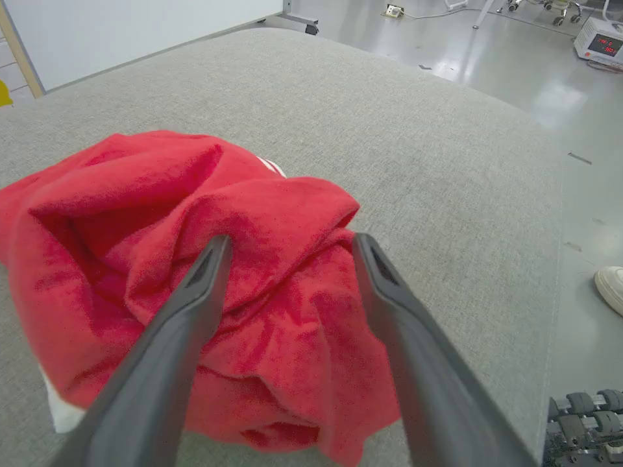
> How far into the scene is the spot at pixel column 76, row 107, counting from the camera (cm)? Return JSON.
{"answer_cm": 25.0}
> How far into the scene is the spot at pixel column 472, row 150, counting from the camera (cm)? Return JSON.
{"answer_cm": 32.3}
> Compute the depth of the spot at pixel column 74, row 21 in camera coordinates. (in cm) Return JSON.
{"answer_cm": 76.3}
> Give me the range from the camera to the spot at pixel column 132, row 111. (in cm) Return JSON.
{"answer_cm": 25.6}
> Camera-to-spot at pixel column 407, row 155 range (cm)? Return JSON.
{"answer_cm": 29.3}
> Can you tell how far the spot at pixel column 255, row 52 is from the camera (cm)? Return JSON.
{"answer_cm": 39.6}
